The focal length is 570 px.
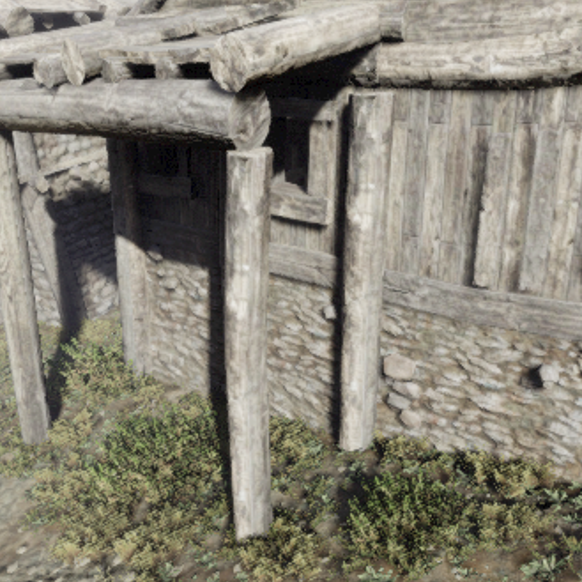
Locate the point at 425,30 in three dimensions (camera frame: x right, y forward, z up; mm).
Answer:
(1417, 5967, 2668)

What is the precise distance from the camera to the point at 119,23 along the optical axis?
344 inches

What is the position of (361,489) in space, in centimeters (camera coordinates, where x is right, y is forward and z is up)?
(90, 683, -248)

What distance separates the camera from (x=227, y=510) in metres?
6.98

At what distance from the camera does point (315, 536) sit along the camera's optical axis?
596 centimetres

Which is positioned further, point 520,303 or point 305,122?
point 305,122

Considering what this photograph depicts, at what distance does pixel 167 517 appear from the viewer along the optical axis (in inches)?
275

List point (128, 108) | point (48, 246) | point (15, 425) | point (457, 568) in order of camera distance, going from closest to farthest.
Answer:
point (457, 568)
point (128, 108)
point (15, 425)
point (48, 246)

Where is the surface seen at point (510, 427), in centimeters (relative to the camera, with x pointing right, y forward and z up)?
(259, 639, -162)

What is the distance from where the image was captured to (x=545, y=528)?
215 inches

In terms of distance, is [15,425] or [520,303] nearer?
[520,303]

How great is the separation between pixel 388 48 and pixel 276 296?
354 centimetres

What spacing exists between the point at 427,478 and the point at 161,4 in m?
7.32

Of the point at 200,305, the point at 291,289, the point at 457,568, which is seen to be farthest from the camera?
the point at 200,305

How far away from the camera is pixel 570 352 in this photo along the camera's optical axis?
18.8 feet

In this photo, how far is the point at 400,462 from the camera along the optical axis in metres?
7.13

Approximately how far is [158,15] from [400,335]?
558 centimetres

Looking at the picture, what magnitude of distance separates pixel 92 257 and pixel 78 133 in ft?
23.0

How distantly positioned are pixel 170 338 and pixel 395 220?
198 inches

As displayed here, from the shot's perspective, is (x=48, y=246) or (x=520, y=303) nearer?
(x=520, y=303)

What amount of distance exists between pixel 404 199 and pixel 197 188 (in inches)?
134

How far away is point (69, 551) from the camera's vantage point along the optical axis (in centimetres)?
696

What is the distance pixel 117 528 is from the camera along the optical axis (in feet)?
23.3
